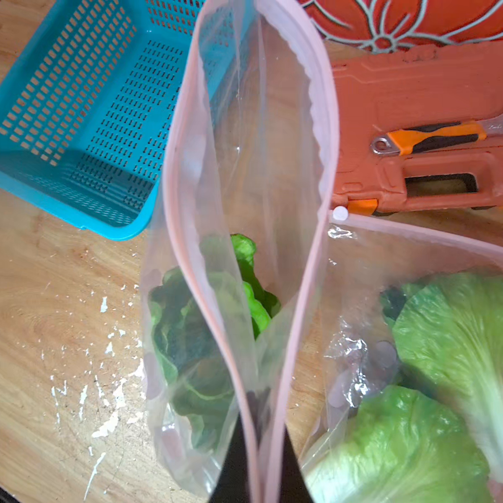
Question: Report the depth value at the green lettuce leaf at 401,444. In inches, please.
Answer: around 9.1 inches

